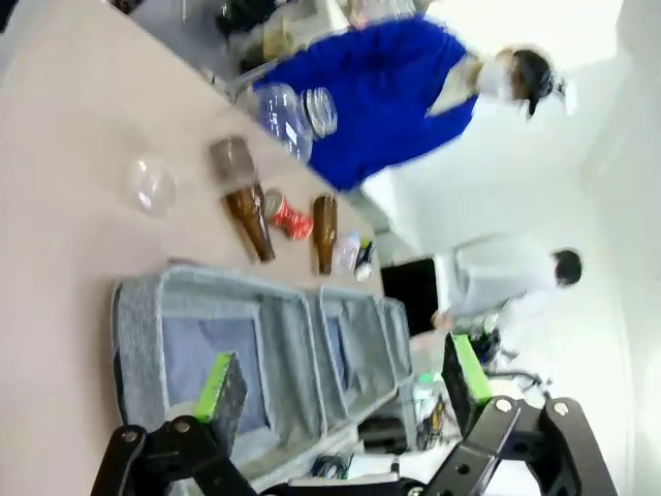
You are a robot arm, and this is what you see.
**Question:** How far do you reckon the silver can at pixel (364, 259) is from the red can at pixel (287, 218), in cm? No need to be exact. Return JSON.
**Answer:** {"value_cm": 46}

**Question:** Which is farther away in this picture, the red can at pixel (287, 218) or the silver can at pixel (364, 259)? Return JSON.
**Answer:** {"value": "silver can"}

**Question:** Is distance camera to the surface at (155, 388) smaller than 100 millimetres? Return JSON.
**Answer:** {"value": false}

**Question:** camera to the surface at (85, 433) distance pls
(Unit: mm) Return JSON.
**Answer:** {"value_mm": 251}

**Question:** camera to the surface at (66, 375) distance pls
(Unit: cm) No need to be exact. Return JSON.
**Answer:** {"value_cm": 25}

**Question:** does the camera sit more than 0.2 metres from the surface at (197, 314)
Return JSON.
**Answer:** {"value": true}

